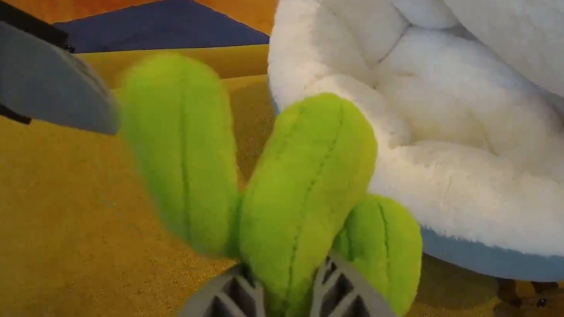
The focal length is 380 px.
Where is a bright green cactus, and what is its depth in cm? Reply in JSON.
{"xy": [307, 203], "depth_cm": 10.0}
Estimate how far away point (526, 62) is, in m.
0.35
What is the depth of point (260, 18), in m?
2.83
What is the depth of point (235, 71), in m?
0.74
